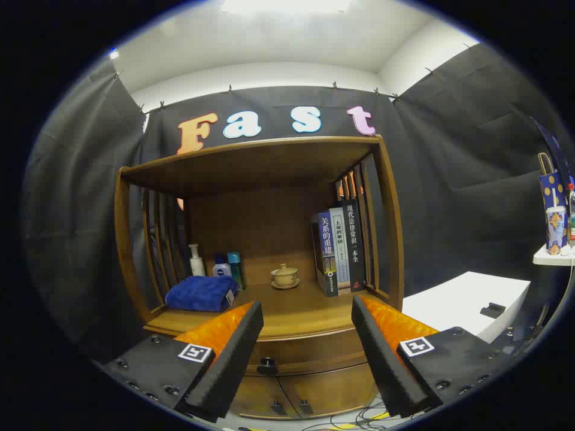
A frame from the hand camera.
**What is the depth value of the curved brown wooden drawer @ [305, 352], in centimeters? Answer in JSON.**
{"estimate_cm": 28.7}

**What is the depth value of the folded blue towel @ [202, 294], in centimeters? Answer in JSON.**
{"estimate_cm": 43.6}

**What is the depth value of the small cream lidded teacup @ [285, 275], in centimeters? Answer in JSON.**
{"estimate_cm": 57.8}

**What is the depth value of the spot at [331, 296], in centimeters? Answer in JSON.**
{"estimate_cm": 47.0}

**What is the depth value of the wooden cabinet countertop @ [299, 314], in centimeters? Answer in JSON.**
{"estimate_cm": 39.0}

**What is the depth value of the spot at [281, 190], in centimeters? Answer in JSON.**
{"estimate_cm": 72.1}

